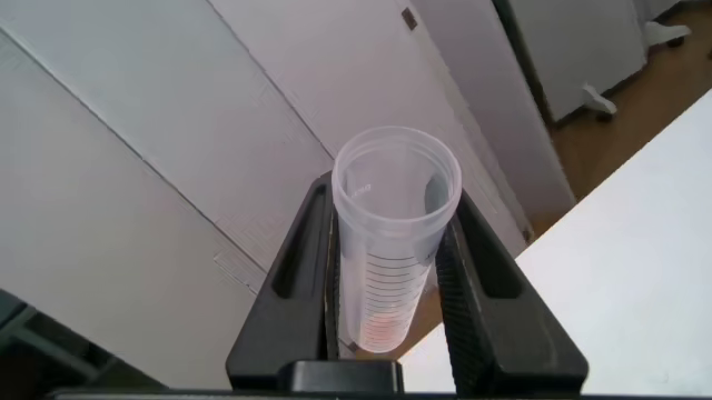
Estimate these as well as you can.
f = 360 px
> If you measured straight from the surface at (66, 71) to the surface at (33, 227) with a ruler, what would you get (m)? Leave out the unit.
0.377
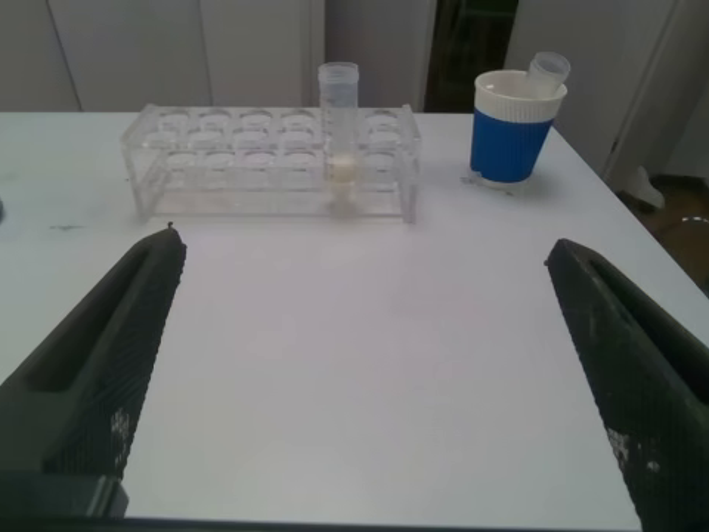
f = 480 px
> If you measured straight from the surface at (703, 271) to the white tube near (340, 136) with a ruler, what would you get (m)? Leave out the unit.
1.520
